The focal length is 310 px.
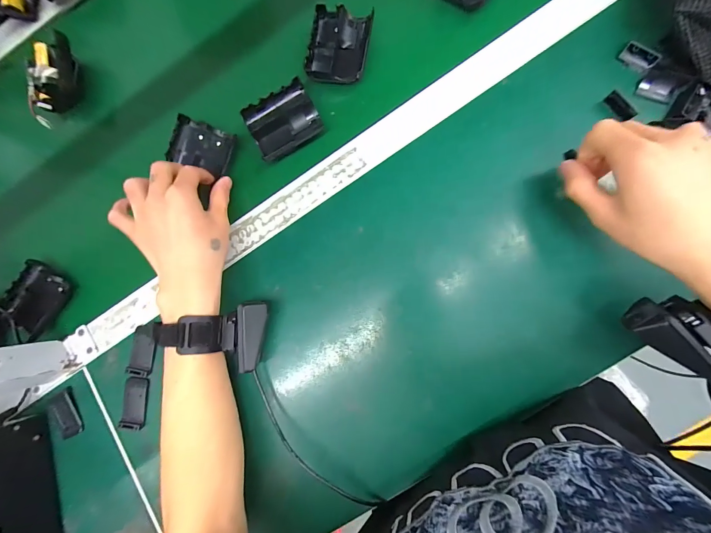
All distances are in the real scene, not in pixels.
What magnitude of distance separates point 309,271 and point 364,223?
3.28 inches

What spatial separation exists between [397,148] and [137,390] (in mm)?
401

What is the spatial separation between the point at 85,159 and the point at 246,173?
0.859 ft

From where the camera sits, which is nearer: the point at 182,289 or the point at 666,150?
the point at 666,150

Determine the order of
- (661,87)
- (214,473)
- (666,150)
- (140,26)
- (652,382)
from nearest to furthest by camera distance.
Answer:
(666,150) → (214,473) → (661,87) → (140,26) → (652,382)

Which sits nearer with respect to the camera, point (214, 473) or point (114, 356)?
point (214, 473)

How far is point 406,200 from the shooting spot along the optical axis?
1.156 feet

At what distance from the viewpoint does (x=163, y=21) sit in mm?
644

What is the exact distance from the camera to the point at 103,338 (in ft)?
1.232

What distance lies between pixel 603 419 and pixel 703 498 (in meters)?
0.090

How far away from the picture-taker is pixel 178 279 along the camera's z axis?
0.965 ft

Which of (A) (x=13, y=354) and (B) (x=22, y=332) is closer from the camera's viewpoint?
(A) (x=13, y=354)

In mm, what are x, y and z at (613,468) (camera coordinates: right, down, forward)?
(160, 126, 195)

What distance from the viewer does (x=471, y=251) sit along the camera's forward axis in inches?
13.71

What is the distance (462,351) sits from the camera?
347 millimetres

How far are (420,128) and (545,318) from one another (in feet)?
0.789

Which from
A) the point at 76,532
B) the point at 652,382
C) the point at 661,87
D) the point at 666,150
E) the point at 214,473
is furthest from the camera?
the point at 652,382

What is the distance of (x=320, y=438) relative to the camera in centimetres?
33.3

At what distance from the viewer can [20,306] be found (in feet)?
1.252

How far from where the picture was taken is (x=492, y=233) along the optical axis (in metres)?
0.340

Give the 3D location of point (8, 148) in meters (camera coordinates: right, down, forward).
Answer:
(-0.555, -0.189, 0.501)

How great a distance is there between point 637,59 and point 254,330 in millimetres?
468

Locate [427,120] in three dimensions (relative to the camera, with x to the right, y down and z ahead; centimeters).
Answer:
(8.0, -16.1, 34.4)
